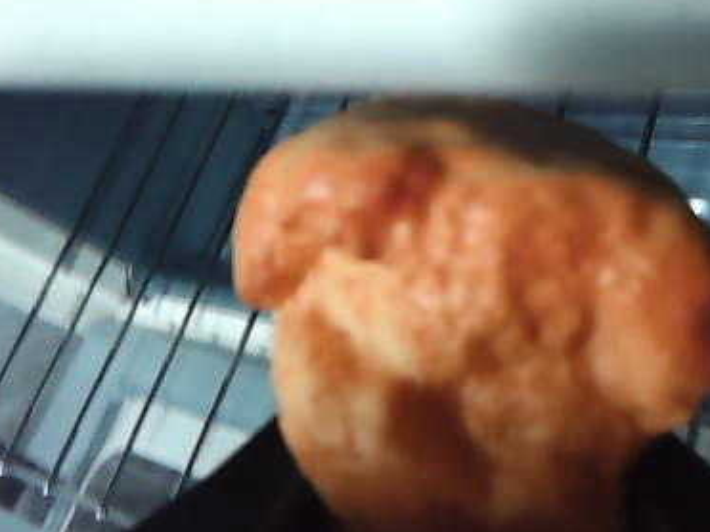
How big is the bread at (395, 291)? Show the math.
Physical size: about 4.3 cm
Edge pixels: (244, 199), (643, 441)
Apparent size = sqrt((643 - 244)^2 + (441 - 199)^2) = 467 px
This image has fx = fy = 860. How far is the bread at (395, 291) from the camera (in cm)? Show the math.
Depth = focal length * physical size / apparent size = 860 * 4.3 / 467 = 7.9 cm
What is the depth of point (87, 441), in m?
0.289
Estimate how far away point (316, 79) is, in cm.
6.4
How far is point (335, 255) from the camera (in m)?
0.077
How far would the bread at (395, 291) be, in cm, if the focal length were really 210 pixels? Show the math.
Depth = focal length * physical size / apparent size = 210 * 4.3 / 467 = 1.9 cm
